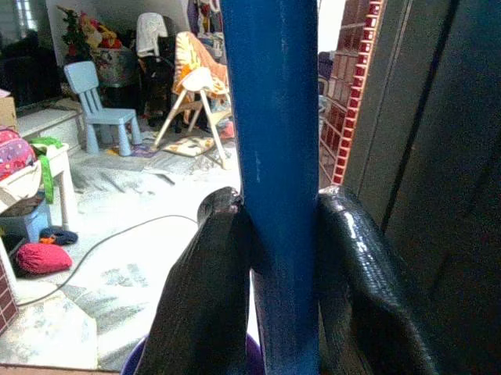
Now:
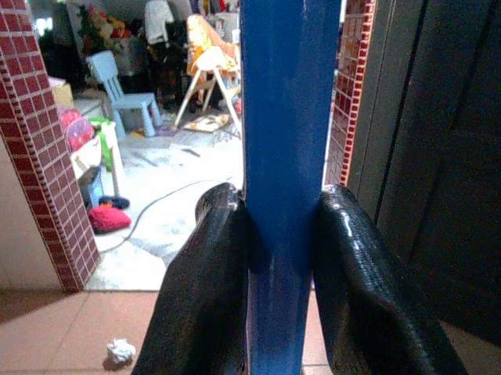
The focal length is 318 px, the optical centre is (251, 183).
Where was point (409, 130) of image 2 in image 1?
[407, 206]
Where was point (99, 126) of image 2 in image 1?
[44, 148]
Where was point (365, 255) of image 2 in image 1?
on the gripper
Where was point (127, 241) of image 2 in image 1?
[61, 289]
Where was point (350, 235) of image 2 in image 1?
on the gripper
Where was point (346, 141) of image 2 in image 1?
hidden
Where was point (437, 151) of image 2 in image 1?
[443, 238]
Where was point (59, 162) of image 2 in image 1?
out of view
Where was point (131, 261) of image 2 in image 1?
[56, 320]
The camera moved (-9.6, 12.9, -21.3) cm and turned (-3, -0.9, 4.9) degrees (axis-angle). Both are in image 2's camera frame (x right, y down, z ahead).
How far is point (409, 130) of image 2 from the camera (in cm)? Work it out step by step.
Match in image 1: (407, 206)
Lens distortion: small
Corrected for the turn = (407, 206) rotated by (3, 0.9, -4.9) degrees = (414, 176)
Parallax in y = 176 - 130 = 46 px
Pixels from centre = 176 - 183 = -7 px
Depth = (focal length * move down - pixels from centre * move ahead) / parallax = (318 * 12.9 - (-7) * (-21.3)) / 46 = (4102.2 - 149.1) / 46 = 3953.1 / 46 = 85.9 cm
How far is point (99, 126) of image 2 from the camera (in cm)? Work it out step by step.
Match in image 1: (44, 148)
Lens distortion: small
Corrected for the turn = (44, 148) rotated by (3, 0.9, -4.9) degrees = (47, 149)
Parallax in x = 47 - 99 = -52 px
Pixels from centre = 47 - 251 = -204 px
Depth = (focal length * move right - pixels from centre * move ahead) / parallax = (318 * (-9.6) - (-204) * (-21.3)) / (-52) = (-3052.8 - 4345.2) / (-52) = -7398 / (-52) = 142.3 cm
